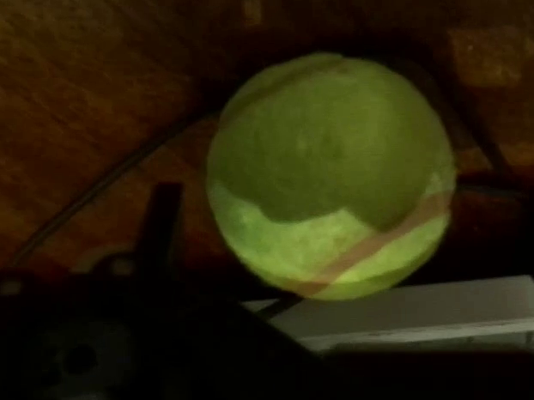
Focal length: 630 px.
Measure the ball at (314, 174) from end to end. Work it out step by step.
Actual span: about 6.1 cm
Edge pixels: (206, 158), (452, 196)
Span in pixels = sqrt((452 - 206)^2 + (196 - 158)^2) = 249 px
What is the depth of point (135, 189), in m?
0.22
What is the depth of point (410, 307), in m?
0.21
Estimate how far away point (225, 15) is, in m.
0.17
